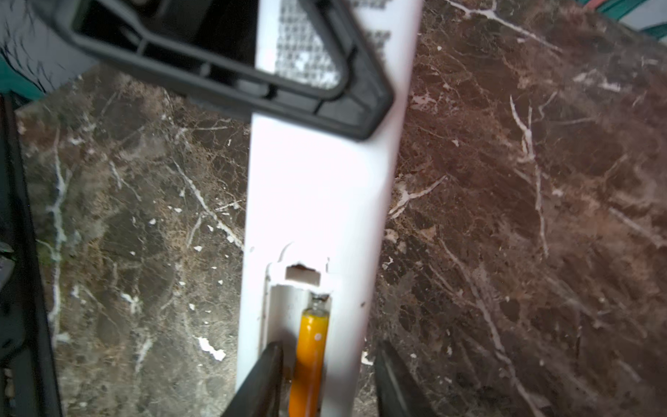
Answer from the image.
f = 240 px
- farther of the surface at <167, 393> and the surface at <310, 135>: surface at <167, 393>
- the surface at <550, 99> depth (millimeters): 278
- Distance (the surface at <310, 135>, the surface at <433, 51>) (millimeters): 328
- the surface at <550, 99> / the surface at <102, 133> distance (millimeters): 563
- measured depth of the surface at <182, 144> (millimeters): 312
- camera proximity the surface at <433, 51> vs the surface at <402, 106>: surface at <402, 106>
